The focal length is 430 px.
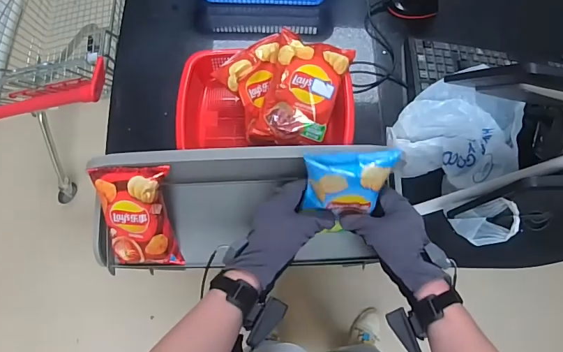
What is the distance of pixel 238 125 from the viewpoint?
75.3 centimetres

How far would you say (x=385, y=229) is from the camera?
572 millimetres

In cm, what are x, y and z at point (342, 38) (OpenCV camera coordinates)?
(11.8, -27.4, 81.7)

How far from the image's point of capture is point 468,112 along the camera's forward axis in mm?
672

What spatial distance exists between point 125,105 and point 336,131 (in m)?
0.403

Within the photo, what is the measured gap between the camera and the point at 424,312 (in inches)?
19.62

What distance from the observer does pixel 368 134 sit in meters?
0.799

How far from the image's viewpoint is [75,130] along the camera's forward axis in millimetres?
1499

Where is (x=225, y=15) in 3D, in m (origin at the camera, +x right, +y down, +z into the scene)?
(-0.116, -0.325, 0.823)

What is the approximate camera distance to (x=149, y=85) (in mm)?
793

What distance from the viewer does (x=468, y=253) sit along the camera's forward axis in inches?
29.47

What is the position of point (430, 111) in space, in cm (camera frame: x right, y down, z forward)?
(24.6, -10.9, 67.8)

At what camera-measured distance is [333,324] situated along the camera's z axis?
1429mm
